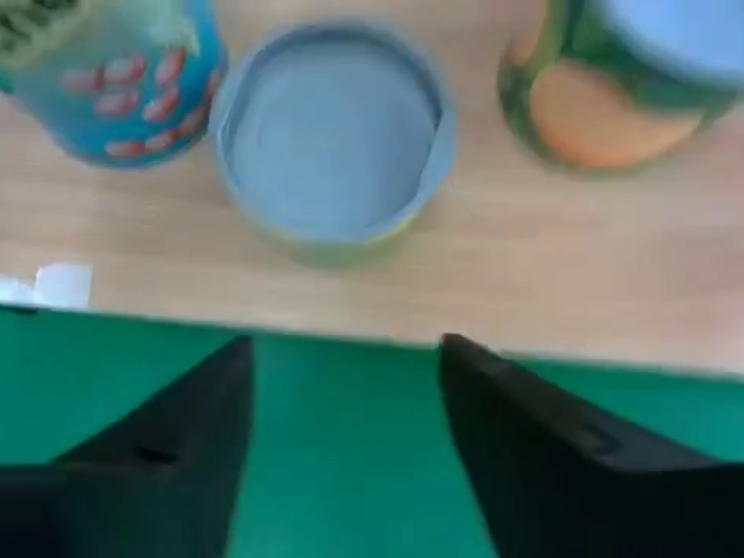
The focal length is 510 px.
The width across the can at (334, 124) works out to 6.7 centimeters.
